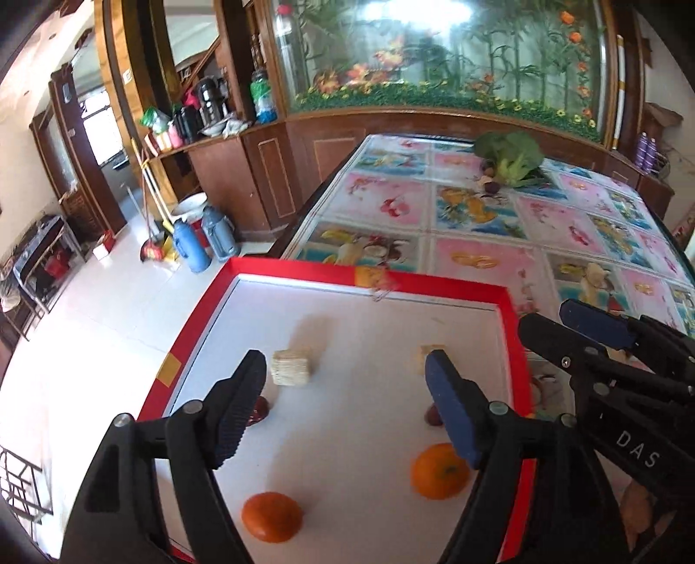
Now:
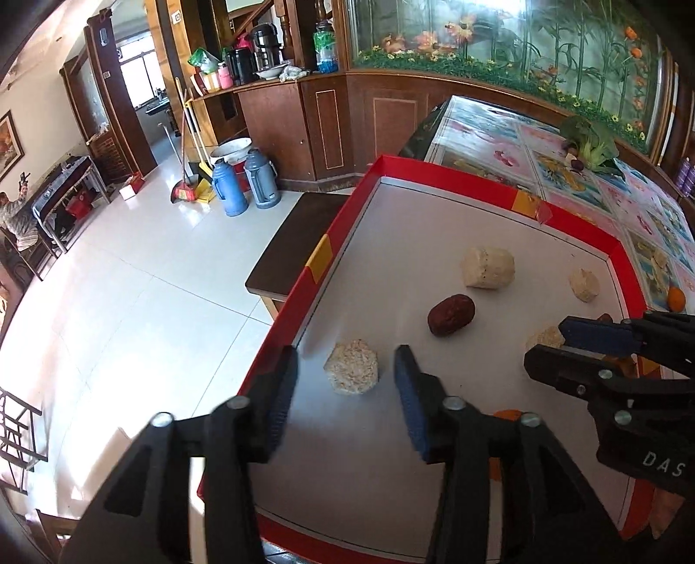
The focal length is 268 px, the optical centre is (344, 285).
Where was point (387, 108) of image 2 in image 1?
[328, 149]
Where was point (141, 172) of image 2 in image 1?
[112, 230]
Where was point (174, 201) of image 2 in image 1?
[143, 260]
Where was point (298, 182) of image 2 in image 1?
[254, 233]
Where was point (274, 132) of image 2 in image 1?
[225, 187]
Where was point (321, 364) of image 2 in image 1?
hidden
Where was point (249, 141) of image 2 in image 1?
[204, 197]
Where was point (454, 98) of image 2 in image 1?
[368, 139]
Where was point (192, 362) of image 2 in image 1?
hidden
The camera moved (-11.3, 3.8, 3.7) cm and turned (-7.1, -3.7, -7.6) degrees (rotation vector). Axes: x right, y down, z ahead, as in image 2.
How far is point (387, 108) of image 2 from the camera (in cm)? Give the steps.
In image 1: (328, 149)
Lens distortion: too large to triangulate
Estimated depth ~ 108.4 cm
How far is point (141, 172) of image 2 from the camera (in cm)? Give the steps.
In image 1: (112, 230)
Lens distortion: too large to triangulate
Estimated depth ~ 221.3 cm
